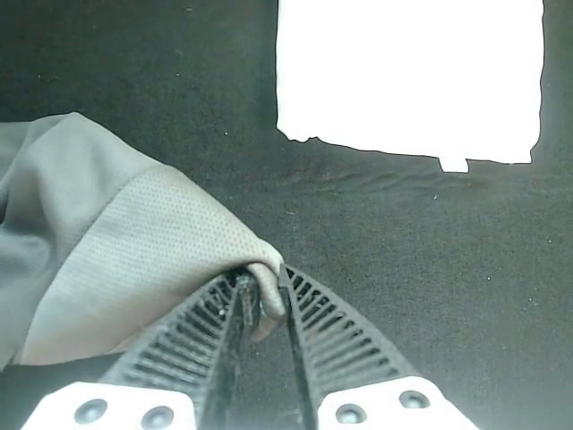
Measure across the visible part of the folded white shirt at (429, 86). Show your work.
Real size ≈ 18.6 cm
Endpoints: (276, 86), (540, 86)
Apparent size = 540 − 276 = 264 px
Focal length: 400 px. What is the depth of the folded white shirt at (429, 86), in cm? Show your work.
Depth = focal length × real size ÷ apparent size = 400 × 18.6 ÷ 264 = 28.2 cm
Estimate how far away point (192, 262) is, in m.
0.128
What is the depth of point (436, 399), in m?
0.077
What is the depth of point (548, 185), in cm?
28.0
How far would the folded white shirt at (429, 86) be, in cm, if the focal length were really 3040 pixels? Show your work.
Depth = focal length × real size ÷ apparent size = 3040 × 18.6 ÷ 264 = 214.2 cm
